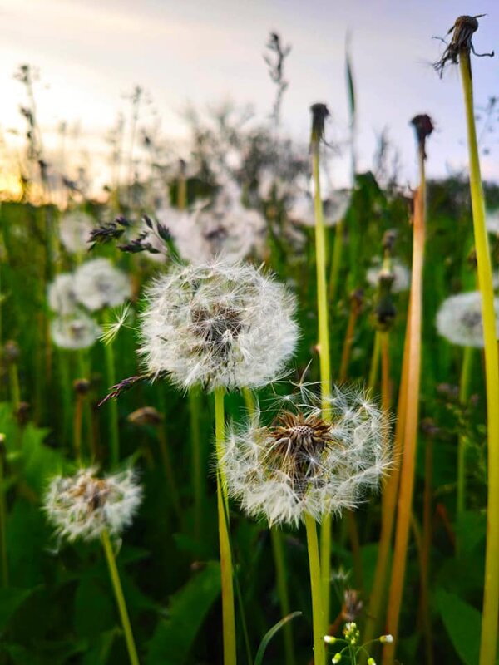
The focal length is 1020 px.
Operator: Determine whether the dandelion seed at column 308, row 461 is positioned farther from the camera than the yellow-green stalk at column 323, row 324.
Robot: No
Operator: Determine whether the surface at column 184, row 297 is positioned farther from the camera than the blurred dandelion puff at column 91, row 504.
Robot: No
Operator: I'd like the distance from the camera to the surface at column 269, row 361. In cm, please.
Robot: Close to 29.7 cm.
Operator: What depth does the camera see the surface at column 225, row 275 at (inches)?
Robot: Roughly 12.1 in.
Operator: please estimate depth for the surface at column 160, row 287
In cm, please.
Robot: Somewhere near 32.1 cm.
